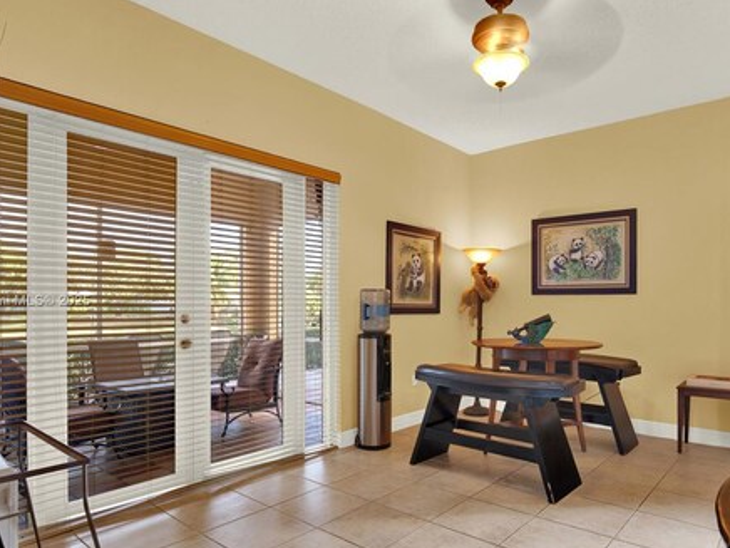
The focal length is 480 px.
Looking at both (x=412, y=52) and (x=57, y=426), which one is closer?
(x=57, y=426)

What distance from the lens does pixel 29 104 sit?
108 inches

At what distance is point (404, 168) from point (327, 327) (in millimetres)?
1801

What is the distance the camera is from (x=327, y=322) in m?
4.07

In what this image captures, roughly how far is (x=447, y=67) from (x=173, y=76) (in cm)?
188

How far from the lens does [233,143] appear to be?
11.6ft

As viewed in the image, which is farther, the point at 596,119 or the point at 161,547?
the point at 596,119

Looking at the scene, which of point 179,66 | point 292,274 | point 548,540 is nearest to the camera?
point 548,540

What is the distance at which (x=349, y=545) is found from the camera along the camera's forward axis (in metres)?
2.39

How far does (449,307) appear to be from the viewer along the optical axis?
17.2 ft

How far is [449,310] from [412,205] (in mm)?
1239

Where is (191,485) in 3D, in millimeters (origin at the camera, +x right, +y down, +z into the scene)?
(-1129, 1400, 3254)

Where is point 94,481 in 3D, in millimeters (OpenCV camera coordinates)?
(-1570, 1226, 2949)

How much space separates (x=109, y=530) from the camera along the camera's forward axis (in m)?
2.67

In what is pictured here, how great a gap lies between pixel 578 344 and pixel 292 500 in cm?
242

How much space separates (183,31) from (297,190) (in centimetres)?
125

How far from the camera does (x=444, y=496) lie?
2.95 metres

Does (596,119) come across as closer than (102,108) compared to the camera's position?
No

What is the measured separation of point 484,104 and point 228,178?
229cm

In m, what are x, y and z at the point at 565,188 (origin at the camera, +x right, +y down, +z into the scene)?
(2.05, -0.86, 4.81)

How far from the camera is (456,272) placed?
5.36 metres

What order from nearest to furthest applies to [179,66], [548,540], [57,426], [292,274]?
[548,540] < [57,426] < [179,66] < [292,274]

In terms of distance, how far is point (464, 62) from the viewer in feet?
11.7
